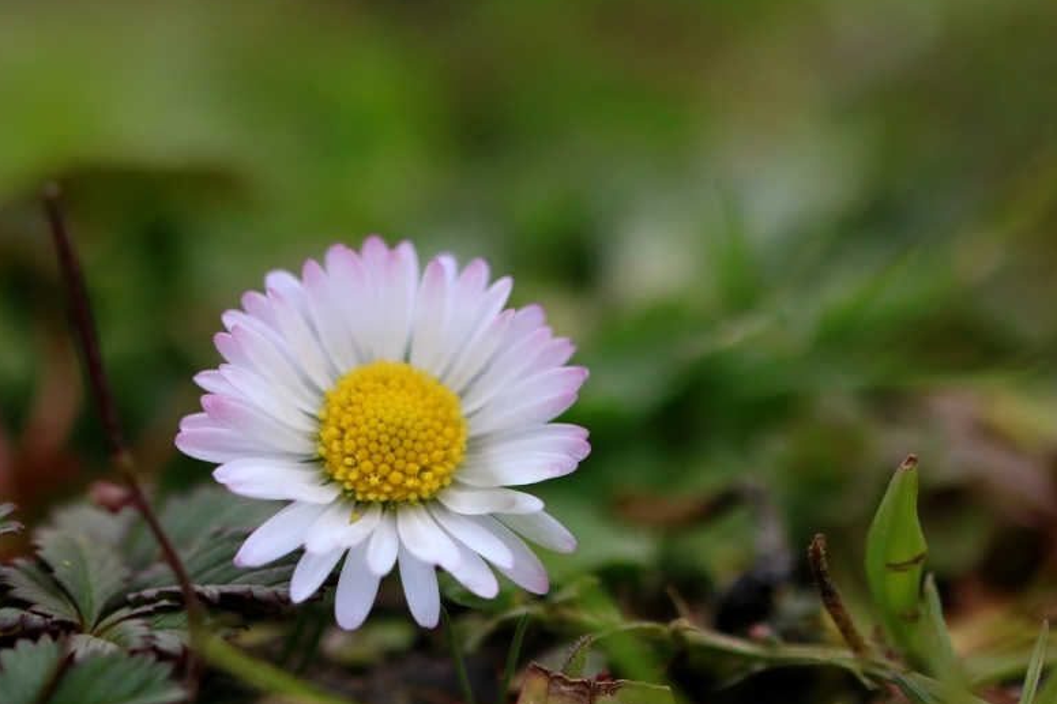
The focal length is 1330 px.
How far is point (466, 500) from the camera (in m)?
0.072
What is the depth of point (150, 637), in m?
0.066
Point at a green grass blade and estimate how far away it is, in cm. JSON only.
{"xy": [1027, 693], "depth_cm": 6.8}
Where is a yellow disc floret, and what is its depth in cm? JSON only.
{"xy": [391, 433], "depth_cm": 7.3}
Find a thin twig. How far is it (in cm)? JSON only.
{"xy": [121, 448], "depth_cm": 6.3}
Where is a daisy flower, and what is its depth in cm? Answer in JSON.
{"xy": [390, 425], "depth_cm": 7.3}
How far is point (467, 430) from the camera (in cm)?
7.6
